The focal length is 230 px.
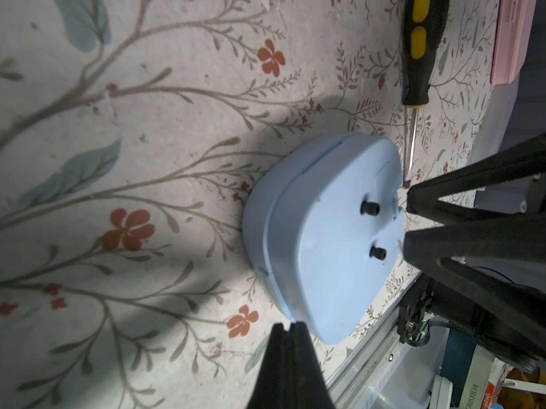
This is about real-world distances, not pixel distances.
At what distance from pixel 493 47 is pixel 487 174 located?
38.8 cm

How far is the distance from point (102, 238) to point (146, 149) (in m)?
0.030

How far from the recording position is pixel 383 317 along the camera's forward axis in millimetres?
258

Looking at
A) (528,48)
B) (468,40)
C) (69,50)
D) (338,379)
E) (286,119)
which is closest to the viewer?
(69,50)

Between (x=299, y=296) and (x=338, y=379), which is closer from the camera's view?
(x=299, y=296)

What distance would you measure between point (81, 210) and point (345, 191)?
8.9cm

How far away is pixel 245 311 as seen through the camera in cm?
12.1

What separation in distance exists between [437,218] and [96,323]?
0.162m

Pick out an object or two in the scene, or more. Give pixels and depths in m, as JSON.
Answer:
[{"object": "screwdriver", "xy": [415, 54], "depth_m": 0.162}]

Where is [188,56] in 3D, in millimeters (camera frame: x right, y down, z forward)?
(-29, -48, 81)

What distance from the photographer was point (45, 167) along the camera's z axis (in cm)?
6.5

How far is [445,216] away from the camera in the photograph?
0.401 feet

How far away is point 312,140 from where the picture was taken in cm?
12.2

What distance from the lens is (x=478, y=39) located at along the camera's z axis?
0.924 ft

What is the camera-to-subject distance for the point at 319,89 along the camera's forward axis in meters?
0.123

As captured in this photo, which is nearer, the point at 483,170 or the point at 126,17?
the point at 126,17

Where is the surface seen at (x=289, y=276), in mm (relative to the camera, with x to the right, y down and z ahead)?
(7, 26, 88)

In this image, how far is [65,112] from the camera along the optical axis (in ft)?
0.215
